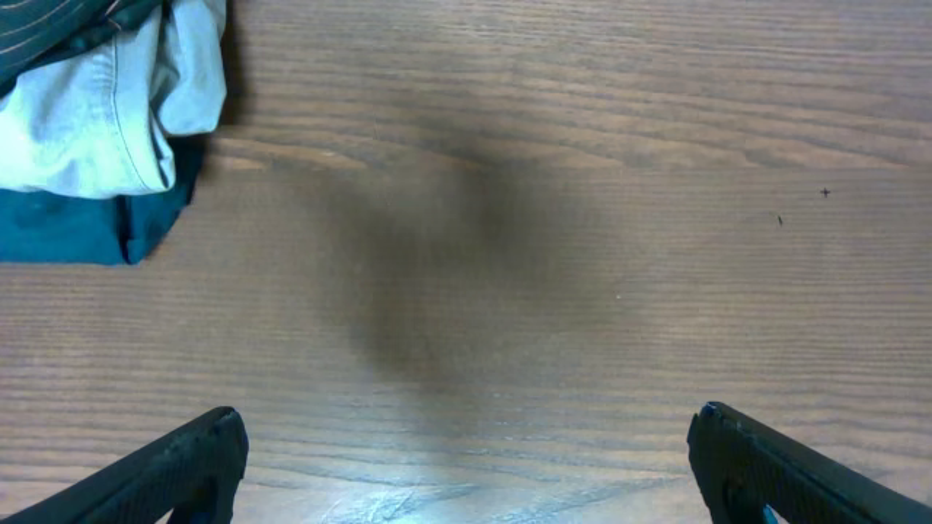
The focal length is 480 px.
**Could you work out the full three-part move from my fingertips to the cloth at 95,109?
Options: 17.8 centimetres right, 4.0 centimetres up, 16.1 centimetres forward | 17.8 centimetres left, 4.0 centimetres up, 16.1 centimetres forward | 17.8 centimetres right, 4.0 centimetres down, 16.1 centimetres forward | 17.8 centimetres left, 4.0 centimetres down, 16.1 centimetres forward**
17.8 centimetres left, 4.0 centimetres up, 16.1 centimetres forward

